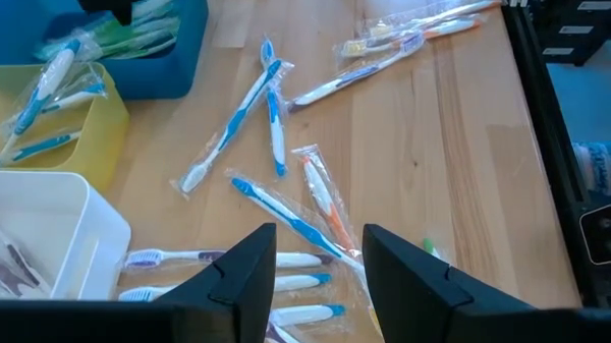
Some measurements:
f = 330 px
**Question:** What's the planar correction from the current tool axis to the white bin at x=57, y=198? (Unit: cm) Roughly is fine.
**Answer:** 22 cm to the left and 6 cm down

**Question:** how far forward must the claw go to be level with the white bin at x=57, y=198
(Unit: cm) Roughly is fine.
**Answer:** 17 cm

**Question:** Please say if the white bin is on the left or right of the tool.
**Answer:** Left

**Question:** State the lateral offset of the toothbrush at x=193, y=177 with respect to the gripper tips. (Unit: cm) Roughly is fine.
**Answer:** 11 cm to the left

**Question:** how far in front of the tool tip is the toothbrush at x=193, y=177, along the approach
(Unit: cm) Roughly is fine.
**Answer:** 22 cm

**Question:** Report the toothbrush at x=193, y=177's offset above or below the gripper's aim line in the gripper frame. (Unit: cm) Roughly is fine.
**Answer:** 6 cm down

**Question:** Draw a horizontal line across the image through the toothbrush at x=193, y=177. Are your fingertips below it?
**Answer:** Yes

